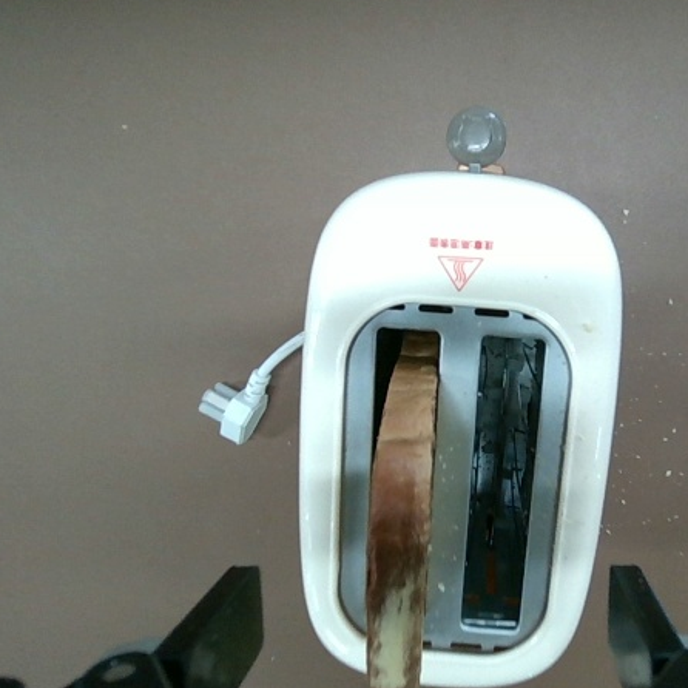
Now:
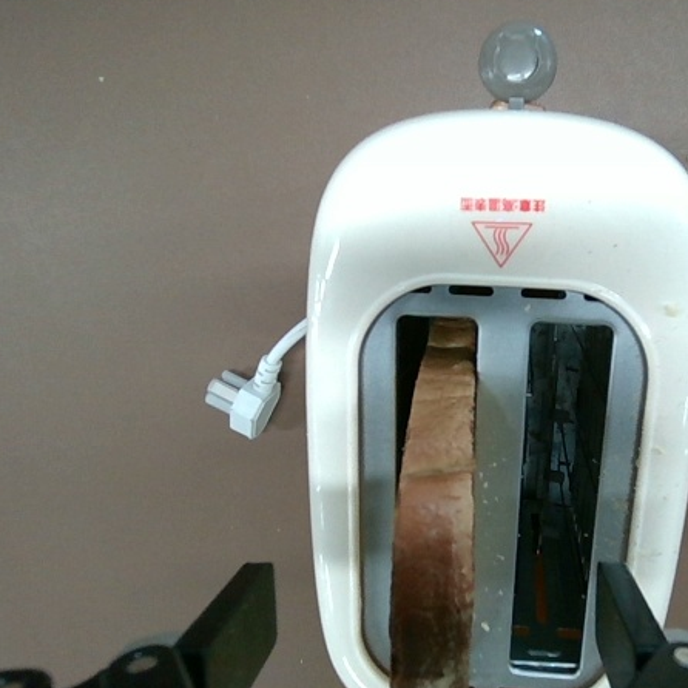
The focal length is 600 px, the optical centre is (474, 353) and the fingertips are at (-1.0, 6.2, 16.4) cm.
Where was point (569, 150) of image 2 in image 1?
[512, 204]
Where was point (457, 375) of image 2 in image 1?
[423, 375]
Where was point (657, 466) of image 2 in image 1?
[579, 450]
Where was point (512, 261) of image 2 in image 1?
[468, 286]
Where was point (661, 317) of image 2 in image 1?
[581, 332]
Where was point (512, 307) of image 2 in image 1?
[468, 323]
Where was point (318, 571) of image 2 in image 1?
[304, 558]
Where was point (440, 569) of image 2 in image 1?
[405, 505]
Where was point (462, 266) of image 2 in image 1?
[429, 289]
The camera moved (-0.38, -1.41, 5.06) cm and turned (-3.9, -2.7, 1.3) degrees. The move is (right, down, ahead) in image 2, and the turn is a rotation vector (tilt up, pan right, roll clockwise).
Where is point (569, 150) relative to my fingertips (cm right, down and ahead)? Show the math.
Same point in image 1: (512, 204)
Lens distortion: small
Corrected for the turn = (512, 204) rotated by (3.9, 2.7, -1.3) degrees = (538, 158)
Shift in x = 538 - 569 = -31 px
Pixels from centre = 538 - 474 = 64 px
Depth = (focal length * move right - pixels from centre * move ahead) / shift = (600 * (-0.38) - 64 * 5.06) / (-31) = (-228 - 323.84) / (-31) = -551.84 / (-31) = 17.8 cm
Right of the camera = (x - centre x) * depth / focal length = (569 - 474) * 17.8 / 600 = 2.8 cm
Down from the camera = (y - centre y) * depth / focal length = (150 - 353) * 17.8 / 600 = -6.0 cm
Offset = (right, down, depth) - fingertips = (2.8, -6.0, 17.8) - (-1.0, 6.2, 16.4) = (3.8, -12.2, 1.4) cm
Is that point where the fingertips would close? no
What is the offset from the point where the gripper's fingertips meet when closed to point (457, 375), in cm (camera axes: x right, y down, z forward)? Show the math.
Same point in image 1: (423, 375)
Lens distortion: small
Corrected for the turn = (423, 375) rotated by (3.9, 2.7, -1.3) degrees = (451, 335)
Shift in y = 335 - 375 = -40 px
Pixels from centre = 335 - 353 = -18 px
Depth = (focal length * move down - pixels from centre * move ahead) / shift = (600 * (-1.41) - (-18) * 5.06) / (-40) = (-846 - (-91.08)) / (-40) = -754.92 / (-40) = 18.9 cm
Right of the camera = (x - centre x) * depth / focal length = (457 - 474) * 18.9 / 600 = -0.5 cm
Down from the camera = (y - centre y) * depth / focal length = (375 - 353) * 18.9 / 600 = 0.7 cm
Offset = (right, down, depth) - fingertips = (-0.5, 0.7, 18.9) - (-1.0, 6.2, 16.4) = (0.5, -5.5, 2.5) cm
Is that point where the fingertips would close? no
